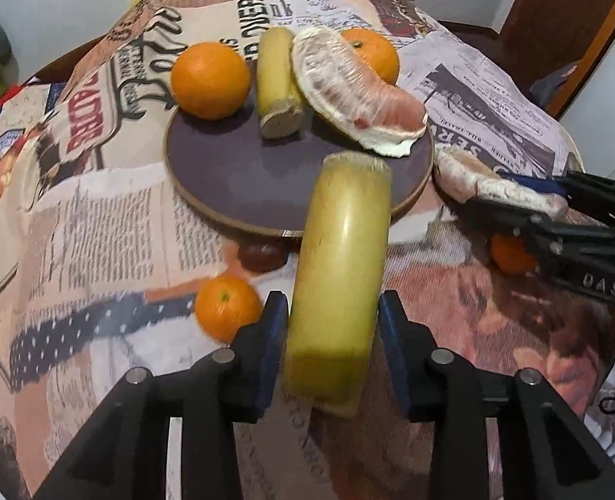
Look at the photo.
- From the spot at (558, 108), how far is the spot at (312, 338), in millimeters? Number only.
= 1464
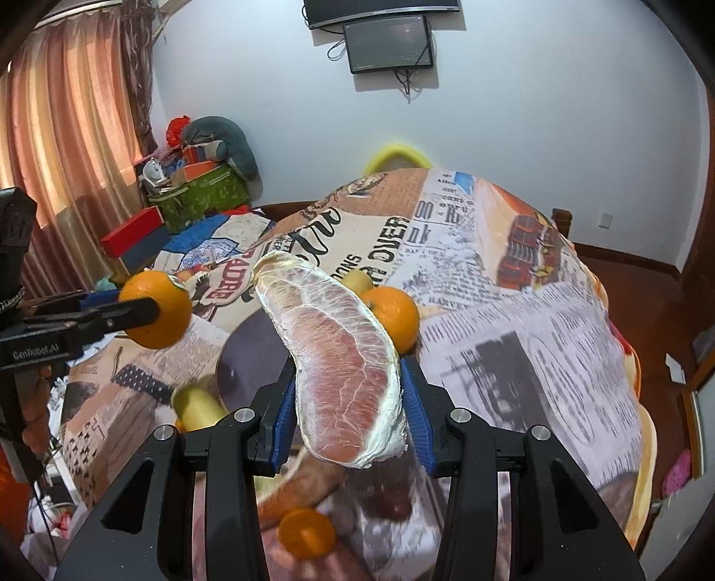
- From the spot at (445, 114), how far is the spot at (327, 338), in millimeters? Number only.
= 1388
